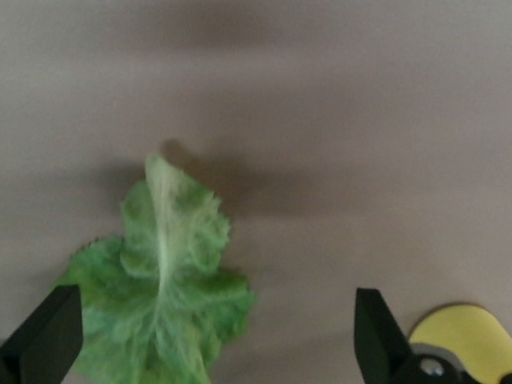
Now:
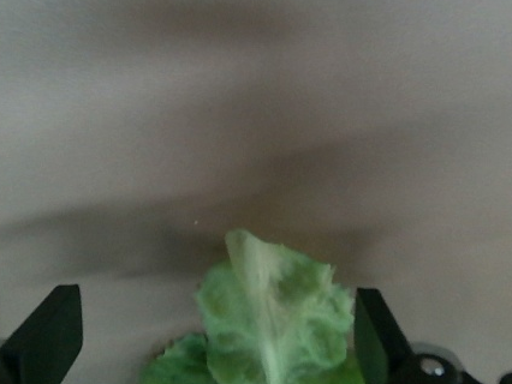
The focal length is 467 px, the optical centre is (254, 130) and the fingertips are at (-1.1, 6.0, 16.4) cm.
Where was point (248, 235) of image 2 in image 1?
[159, 157]
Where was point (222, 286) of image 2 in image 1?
[139, 199]
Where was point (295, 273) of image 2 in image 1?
[188, 192]
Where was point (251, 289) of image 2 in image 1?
[156, 196]
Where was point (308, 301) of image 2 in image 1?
[196, 217]
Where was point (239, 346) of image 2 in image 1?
[145, 245]
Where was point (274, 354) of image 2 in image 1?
[166, 248]
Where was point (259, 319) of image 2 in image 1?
[158, 220]
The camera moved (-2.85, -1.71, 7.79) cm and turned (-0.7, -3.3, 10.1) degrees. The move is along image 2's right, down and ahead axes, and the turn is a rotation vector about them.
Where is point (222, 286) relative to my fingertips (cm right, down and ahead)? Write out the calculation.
In image 1: (139, 199)
Lens distortion: small
With the camera's turn undone = (139, 199) rotated by (0.7, 3.3, -10.1) degrees = (180, 209)
Disparity in y = 209 - 286 = -77 px
Pixels from centre = 209 - 130 = 79 px
Depth = (focal length * move down - pixels from centre * move ahead) / disparity = (467 * (-1.71) - 79 * 7.79) / (-77) = (-798.57 - 615.41) / (-77) = -1413.98 / (-77) = 18.4 cm
Right of the camera = (x - centre x) * depth / focal length = (222 - 254) * 18.4 / 467 = -1.3 cm
Down from the camera = (y - centre y) * depth / focal length = (286 - 130) * 18.4 / 467 = 6.1 cm
From the fingertips = (right, down, depth) - fingertips = (-1.3, 6.1, 18.4) - (-1.1, 6.0, 16.4) = (-0.2, 0.1, 2.0) cm
Between the fingers? no
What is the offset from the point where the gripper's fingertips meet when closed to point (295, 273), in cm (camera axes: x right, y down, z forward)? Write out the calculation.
In image 1: (188, 192)
Lens distortion: small
With the camera's turn undone = (188, 192) rotated by (0.7, 3.3, -10.1) degrees = (226, 194)
Disparity in y = 194 - 273 = -79 px
Pixels from centre = 194 - 130 = 64 px
Depth = (focal length * move down - pixels from centre * move ahead) / disparity = (467 * (-1.71) - 64 * 7.79) / (-79) = (-798.57 - 498.56) / (-79) = -1297.13 / (-79) = 16.4 cm
Right of the camera = (x - centre x) * depth / focal length = (295 - 254) * 16.4 / 467 = 1.4 cm
Down from the camera = (y - centre y) * depth / focal length = (273 - 130) * 16.4 / 467 = 5.0 cm
From the fingertips = (right, down, depth) - fingertips = (1.4, 5.0, 16.4) - (-1.1, 6.0, 16.4) = (2.5, -1.0, 0.0) cm
Between the fingers? maybe
